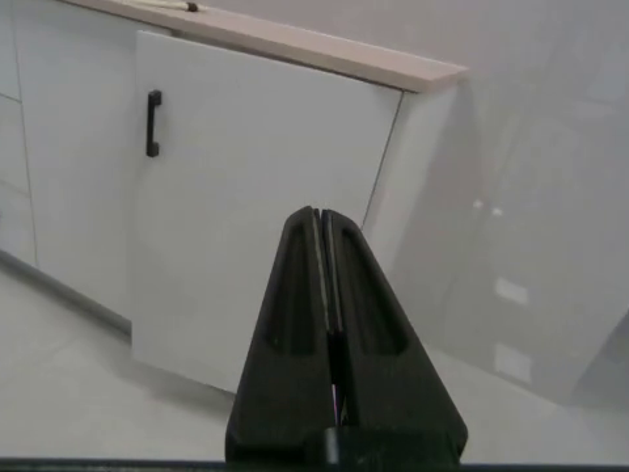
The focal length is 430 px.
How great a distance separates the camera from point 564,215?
3.455ft

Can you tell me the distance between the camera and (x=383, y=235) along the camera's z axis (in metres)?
0.718

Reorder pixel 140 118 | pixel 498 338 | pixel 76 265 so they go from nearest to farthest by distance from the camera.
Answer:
pixel 140 118
pixel 76 265
pixel 498 338

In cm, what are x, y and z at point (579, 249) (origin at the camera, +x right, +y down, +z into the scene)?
(63.6, 3.3, 106.2)

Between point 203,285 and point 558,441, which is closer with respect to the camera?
point 203,285

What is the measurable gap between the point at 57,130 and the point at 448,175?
923 millimetres

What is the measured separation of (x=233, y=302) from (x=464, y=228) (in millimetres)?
674

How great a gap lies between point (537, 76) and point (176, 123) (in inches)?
31.52

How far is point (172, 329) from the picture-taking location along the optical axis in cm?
88.9

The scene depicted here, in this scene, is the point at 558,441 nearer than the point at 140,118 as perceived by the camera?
No

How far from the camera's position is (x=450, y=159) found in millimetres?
1114

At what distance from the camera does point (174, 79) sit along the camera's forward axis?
2.248 feet

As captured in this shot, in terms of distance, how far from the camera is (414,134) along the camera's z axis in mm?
656

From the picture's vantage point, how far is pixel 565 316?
3.690 ft

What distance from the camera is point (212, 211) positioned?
2.426ft

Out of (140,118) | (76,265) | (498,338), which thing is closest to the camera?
(140,118)

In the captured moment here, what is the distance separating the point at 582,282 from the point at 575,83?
1.548 ft

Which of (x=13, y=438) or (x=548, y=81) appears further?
(x=548, y=81)

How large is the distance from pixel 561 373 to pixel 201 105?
1137mm

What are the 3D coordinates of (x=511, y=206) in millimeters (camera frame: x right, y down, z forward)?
(489, -73, 1091)

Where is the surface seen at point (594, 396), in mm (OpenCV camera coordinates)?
(825, 475, 1305)

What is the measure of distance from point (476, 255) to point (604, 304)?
31.2cm

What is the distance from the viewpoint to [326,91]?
598 millimetres
